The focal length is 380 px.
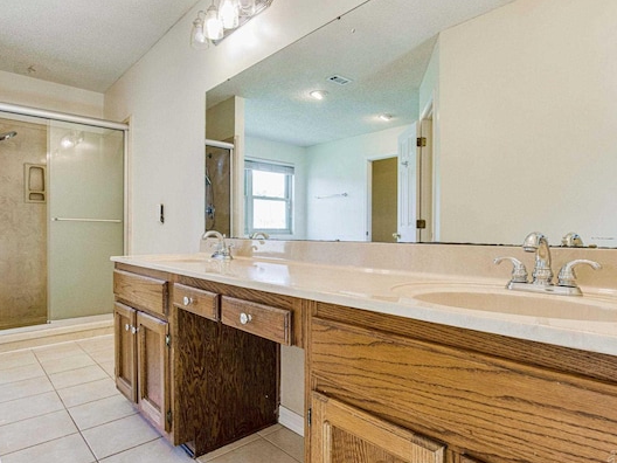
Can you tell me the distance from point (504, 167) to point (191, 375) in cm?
131

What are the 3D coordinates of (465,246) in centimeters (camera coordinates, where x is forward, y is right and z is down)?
(117, 48, 5)

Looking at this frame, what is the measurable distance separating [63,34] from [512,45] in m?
3.00

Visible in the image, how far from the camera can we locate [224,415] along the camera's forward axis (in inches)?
61.7

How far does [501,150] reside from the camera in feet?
3.61

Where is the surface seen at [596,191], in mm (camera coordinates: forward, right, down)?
(935, 694, -97)

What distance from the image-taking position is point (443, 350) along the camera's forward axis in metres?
0.64

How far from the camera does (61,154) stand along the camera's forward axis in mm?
3286

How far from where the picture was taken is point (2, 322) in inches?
122

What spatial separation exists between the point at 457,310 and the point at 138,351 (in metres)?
1.51

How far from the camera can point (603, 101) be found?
3.03ft

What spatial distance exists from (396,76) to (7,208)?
339cm

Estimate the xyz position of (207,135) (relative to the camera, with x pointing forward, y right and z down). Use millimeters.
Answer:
(2201, -589, -559)

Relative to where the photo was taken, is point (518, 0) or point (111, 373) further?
point (111, 373)

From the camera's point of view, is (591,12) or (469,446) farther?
(591,12)

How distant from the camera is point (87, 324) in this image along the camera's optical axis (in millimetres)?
3222

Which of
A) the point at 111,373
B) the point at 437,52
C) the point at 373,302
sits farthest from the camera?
the point at 111,373

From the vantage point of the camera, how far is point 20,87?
11.3 feet

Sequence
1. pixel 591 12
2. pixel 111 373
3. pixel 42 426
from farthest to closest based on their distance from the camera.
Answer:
pixel 111 373 > pixel 42 426 > pixel 591 12

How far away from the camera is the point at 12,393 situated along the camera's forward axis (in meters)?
2.04

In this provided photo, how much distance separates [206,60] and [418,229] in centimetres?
171

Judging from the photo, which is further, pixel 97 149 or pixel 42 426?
pixel 97 149

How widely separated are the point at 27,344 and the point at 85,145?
5.66ft
